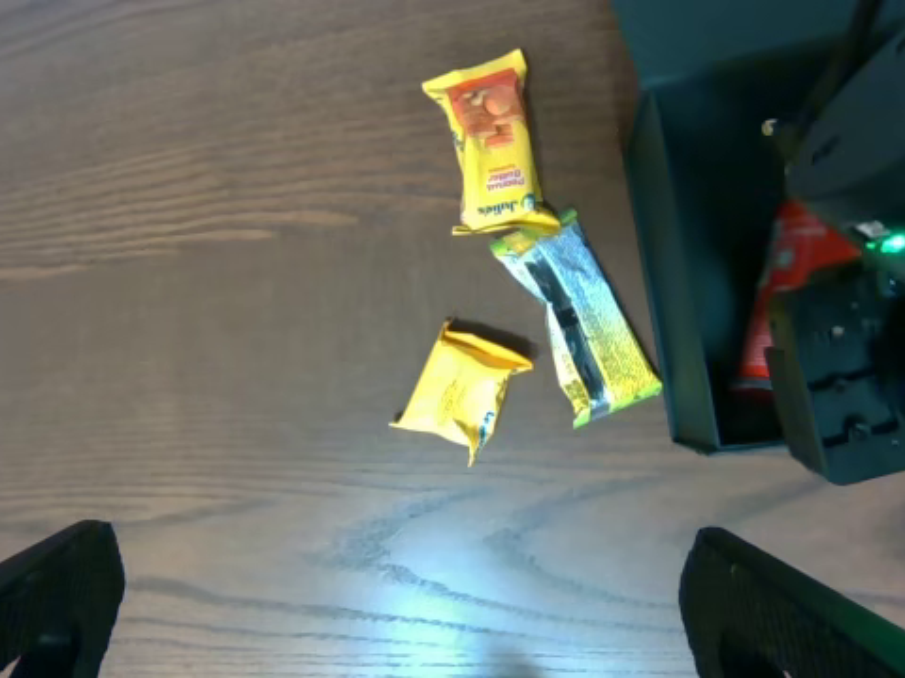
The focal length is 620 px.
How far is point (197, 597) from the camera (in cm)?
41.6
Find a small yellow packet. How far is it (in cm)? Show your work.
Position in the image: (457, 396)
Opposite edges: (439, 436), (489, 343)
Size in the image = √((489 - 439)² + (436 - 343)²) = 106 px
True size ≈ 6.3 cm
Distance from the camera = focal length × true size / size in the image = 620 × 6.3 / 106 = 36.8 cm
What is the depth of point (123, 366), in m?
0.45
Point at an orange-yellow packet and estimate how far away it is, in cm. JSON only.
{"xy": [477, 93], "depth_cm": 37.4}
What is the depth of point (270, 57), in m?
0.45
